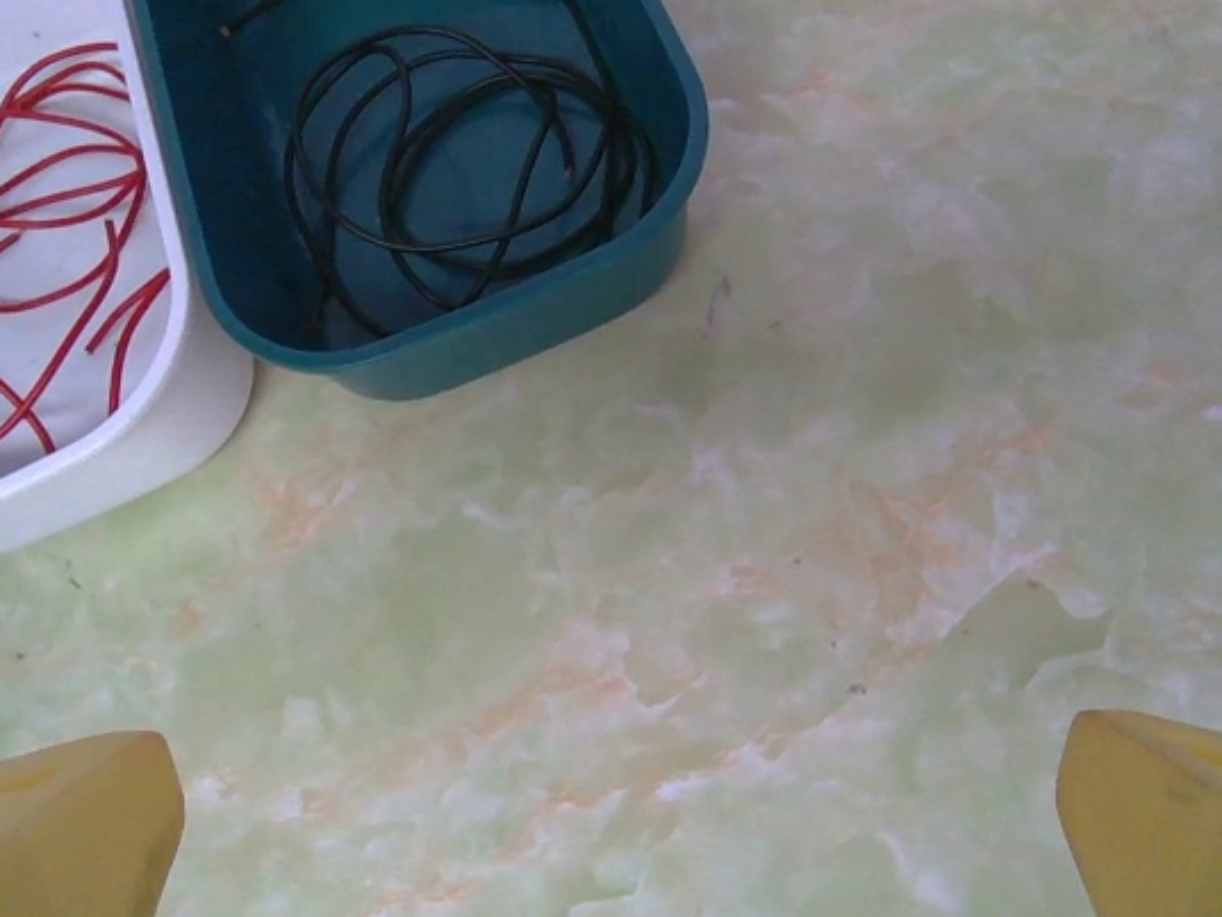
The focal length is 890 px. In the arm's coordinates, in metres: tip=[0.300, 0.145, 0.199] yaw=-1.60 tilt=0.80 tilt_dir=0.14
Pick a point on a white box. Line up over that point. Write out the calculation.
White box: pixel (117, 451)
Spot straight below the gripper: (727, 751)
Offset right in the image ≈ -0.177 m
Offset up in the image ≈ 0.092 m
Image right, in the arm's axes = (cos(yaw), sin(yaw)) = (cos(-1.60), sin(-1.60)) = (-0.029, -1.000)
Image up, in the arm's axes = (-sin(yaw), cos(yaw)) = (1.000, -0.029)
Move = offset right · image right + offset up · image up = -0.177 · (-0.029, -1.000) + 0.092 · (1.000, -0.029) = (0.097, 0.174) m
Goal = tip + move = (0.300, 0.145) + (0.097, 0.174) = (0.397, 0.319) m
Distance to move = √(0.097² + 0.174²) = 0.199 m
Already lined up (within 0.02 m)? 0.199 ≥ 0.02, so no
